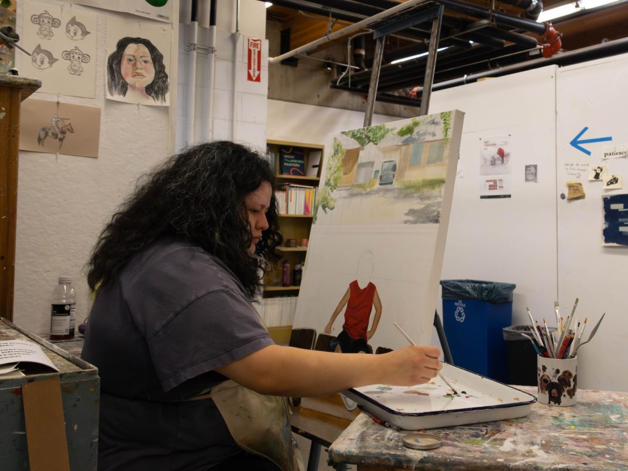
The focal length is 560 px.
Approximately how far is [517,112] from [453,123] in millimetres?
1664

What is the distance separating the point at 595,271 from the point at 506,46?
8.38ft

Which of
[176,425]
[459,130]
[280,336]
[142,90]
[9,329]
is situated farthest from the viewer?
[280,336]

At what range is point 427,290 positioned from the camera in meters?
1.81

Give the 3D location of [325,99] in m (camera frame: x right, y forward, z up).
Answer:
(0.13, 6.50, 1.57)

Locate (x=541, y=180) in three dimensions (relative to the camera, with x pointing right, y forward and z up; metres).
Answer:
(1.30, 3.25, 0.31)

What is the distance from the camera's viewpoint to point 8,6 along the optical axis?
206 centimetres

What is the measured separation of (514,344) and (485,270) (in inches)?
22.6

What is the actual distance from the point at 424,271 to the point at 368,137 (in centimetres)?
68

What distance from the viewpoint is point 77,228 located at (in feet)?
7.49

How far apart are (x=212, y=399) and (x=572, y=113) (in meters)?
2.73

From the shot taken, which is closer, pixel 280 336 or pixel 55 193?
pixel 55 193

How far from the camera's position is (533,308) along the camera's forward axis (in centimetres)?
329

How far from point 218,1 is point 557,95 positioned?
2228 mm

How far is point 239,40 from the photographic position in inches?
150

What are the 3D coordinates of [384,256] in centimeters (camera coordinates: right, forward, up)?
(25, 201, -7)

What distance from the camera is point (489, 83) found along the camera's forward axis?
350 centimetres

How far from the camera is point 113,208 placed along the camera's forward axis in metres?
2.37

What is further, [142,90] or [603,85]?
[603,85]

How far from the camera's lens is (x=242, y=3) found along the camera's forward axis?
3874 millimetres

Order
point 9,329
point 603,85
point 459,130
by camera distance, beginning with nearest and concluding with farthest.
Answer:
point 9,329
point 459,130
point 603,85

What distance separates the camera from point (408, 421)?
1134mm

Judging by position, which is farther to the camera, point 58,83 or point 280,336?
point 280,336
